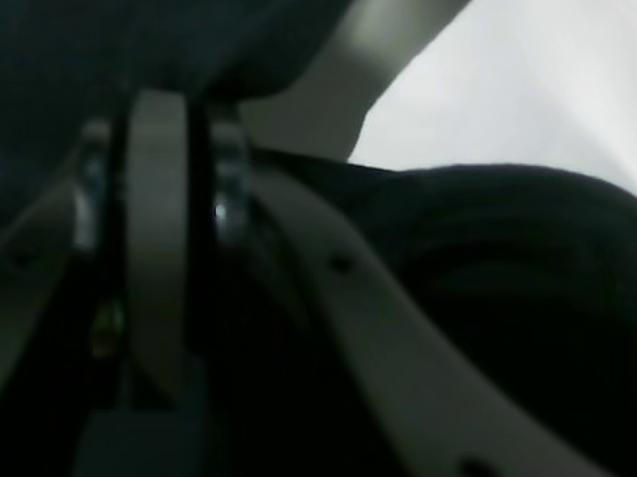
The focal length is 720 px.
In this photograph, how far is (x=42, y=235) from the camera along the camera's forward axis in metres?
0.086

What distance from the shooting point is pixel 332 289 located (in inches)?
3.20

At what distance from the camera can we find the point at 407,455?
0.204ft

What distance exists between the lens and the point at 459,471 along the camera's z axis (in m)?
0.063

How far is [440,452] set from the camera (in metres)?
0.063

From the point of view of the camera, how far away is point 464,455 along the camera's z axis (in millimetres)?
63
